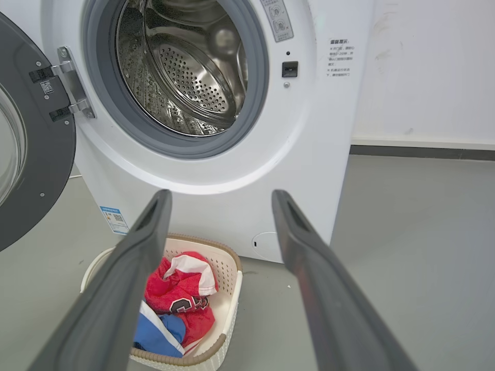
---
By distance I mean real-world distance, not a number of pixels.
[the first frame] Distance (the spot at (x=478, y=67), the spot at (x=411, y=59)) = 197 mm.
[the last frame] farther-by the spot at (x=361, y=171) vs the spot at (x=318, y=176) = 529 mm.
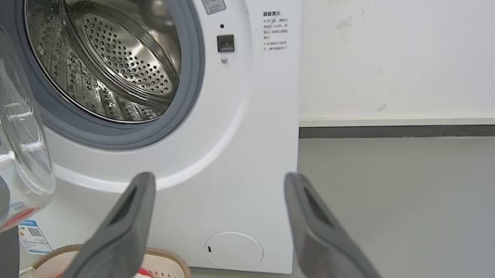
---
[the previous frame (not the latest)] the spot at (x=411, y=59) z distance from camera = 843 mm.
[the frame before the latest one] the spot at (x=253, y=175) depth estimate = 506 mm.
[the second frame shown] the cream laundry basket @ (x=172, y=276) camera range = 567 mm.
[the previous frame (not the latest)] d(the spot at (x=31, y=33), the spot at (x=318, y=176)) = 577 mm.
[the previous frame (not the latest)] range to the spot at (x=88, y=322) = 56 mm.
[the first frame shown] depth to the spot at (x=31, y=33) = 403 mm.
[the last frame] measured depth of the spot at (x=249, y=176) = 534 mm.
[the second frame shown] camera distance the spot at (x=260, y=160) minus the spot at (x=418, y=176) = -447 mm.
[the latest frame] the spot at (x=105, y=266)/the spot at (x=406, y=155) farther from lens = The spot at (x=406, y=155).
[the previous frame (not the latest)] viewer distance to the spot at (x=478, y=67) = 826 mm.
